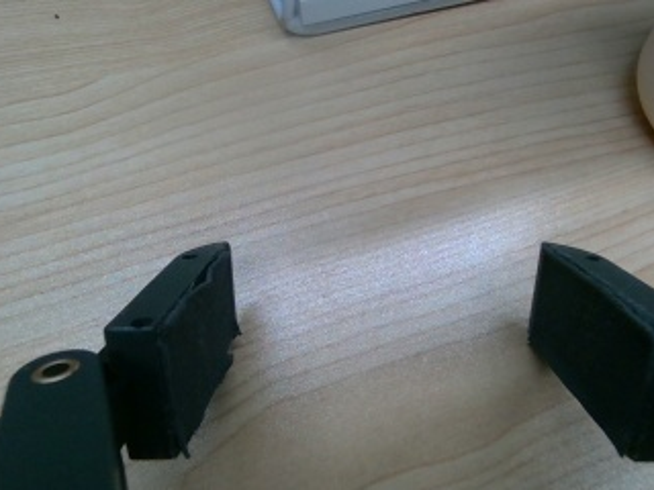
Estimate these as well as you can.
true distance the surface at <354, 360> to the surface at <172, 423>: 4.7 cm
shallower of the surface at <264, 309> and the surface at <262, 117>: The surface at <264, 309>
distance the surface at <262, 117> to the surface at <295, 344>: 7.4 cm
far object the surface at <160, 431> vs the surface at <354, 360>: The surface at <354, 360>
the surface at <172, 423> depth value: 6.6 cm
the surface at <178, 41> depth estimate: 15.9 cm
depth to the surface at <295, 344>: 10.5 cm
